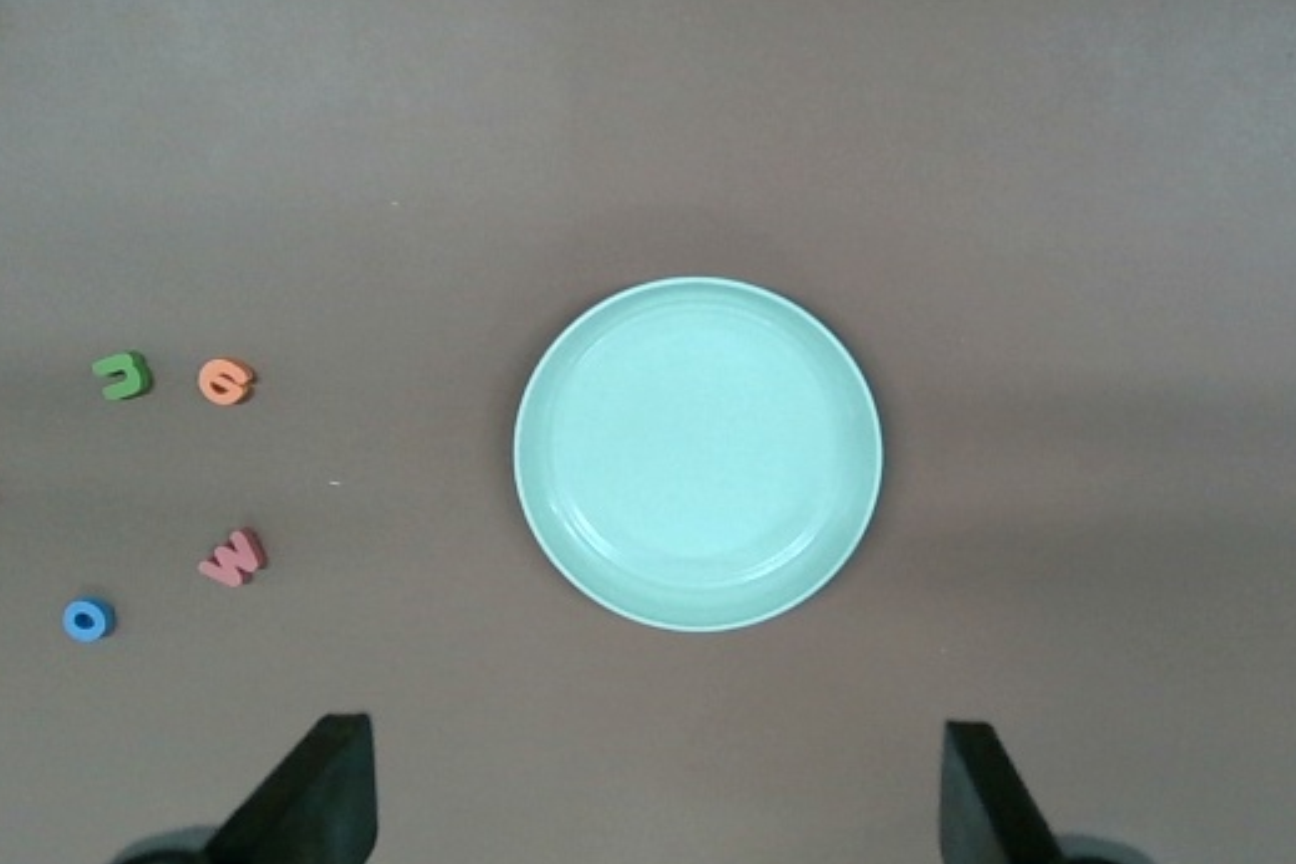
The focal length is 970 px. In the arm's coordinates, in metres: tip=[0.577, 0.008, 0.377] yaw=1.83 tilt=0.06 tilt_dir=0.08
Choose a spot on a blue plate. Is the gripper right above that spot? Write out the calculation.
Blue plate: pixel (700, 450)
Spot straight below the gripper: (711, 378)
Offset right in the picture ~ -0.007 m
Offset up in the picture ~ -0.042 m
Picture right, in the arm's axes = (cos(yaw), sin(yaw)) = (cos(1.83), sin(1.83)) = (-0.256, 0.967)
Picture up, in the arm's axes = (-sin(yaw), cos(yaw)) = (-0.967, -0.256)
Move = offset right * picture right + offset up * picture up = -0.007 * (-0.256, 0.967) + (-0.042) * (-0.967, -0.256) = (0.042, 0.004) m
Target = tip + move = (0.577, 0.008) + (0.042, 0.004) = (0.619, 0.012) m
Distance to move = sqrt(0.042**2 + 0.004**2) = 0.042 m
Lined up (within 0.02 m)? 0.042 >= 0.02, so no
